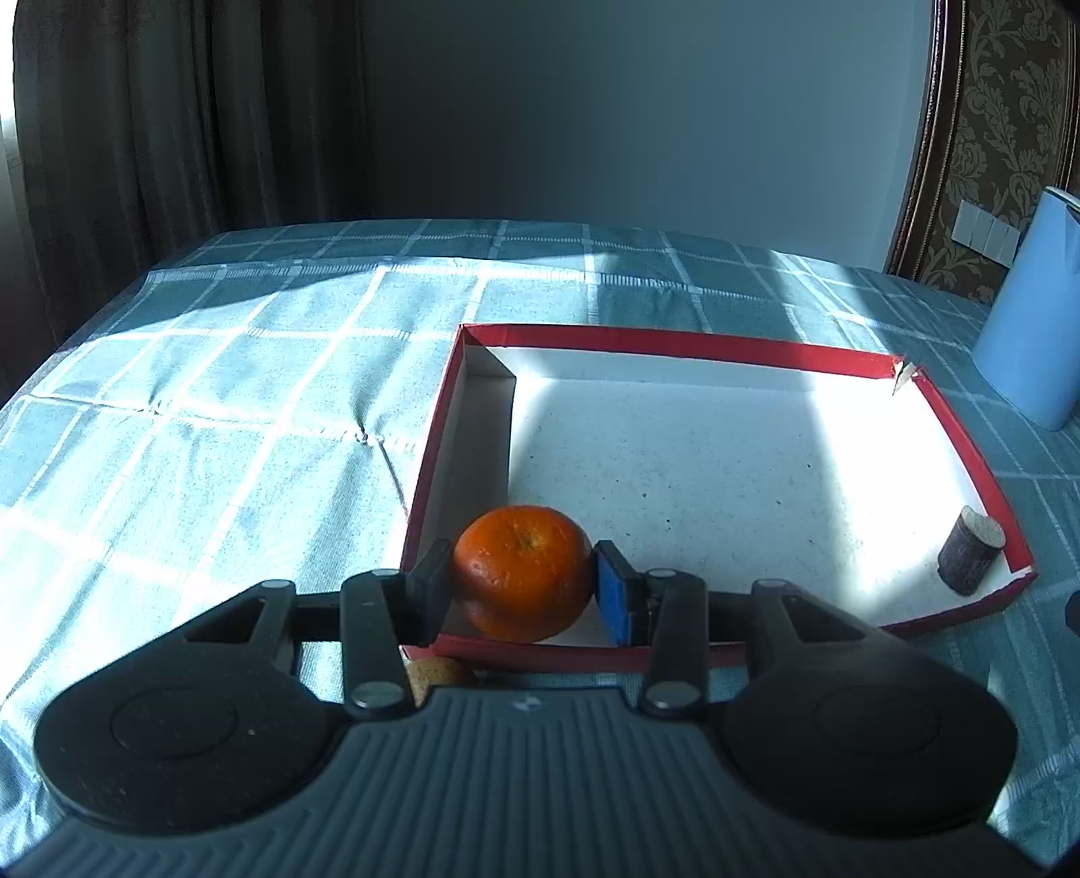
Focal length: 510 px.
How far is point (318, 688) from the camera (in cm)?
15.4
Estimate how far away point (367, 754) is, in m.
0.048
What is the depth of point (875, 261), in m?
0.823
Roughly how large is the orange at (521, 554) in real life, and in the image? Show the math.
Actual size ≈ 3.9 cm
Endpoints: (515, 506), (533, 642)
Size in the image = √((533 - 515)² + (642 - 506)²) = 137 px
